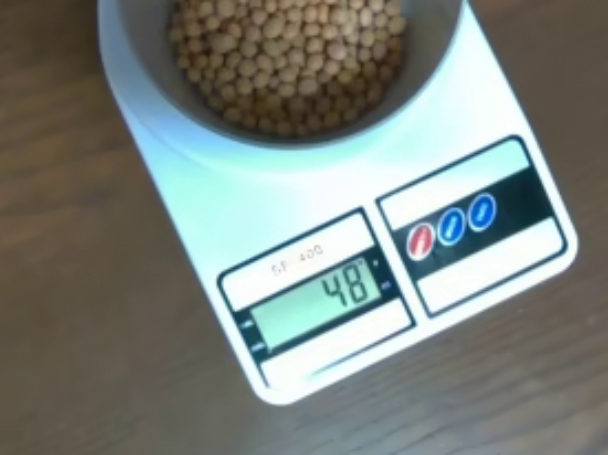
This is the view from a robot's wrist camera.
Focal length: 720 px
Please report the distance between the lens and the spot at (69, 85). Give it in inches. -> 12.7 in
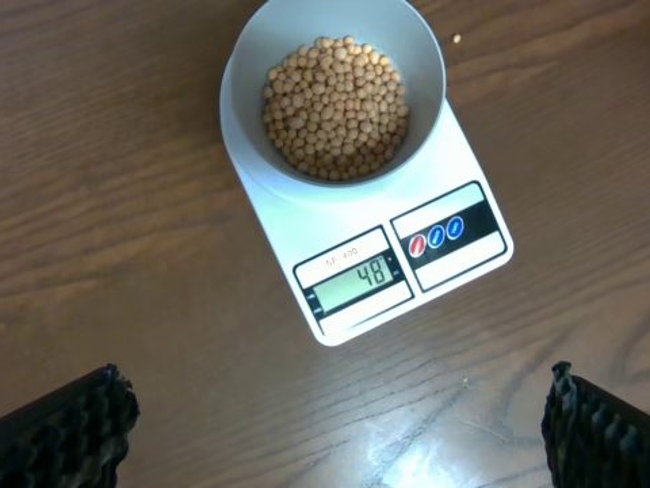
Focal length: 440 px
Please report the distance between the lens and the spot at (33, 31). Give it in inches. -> 13.2 in
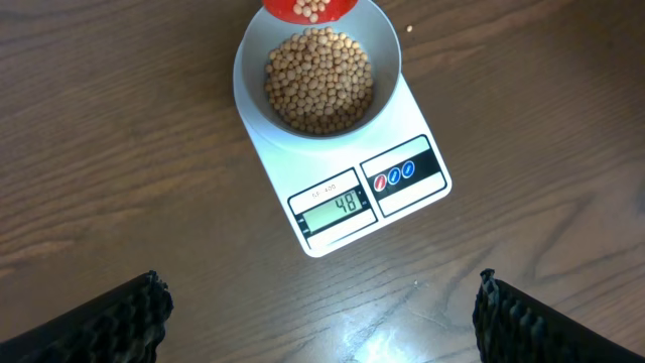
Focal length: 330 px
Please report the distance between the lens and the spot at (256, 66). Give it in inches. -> 10.3 in
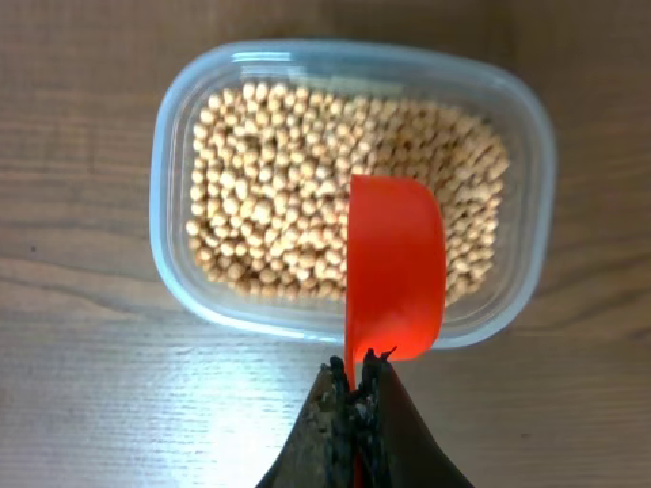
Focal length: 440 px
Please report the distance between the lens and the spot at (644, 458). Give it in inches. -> 10.3 in
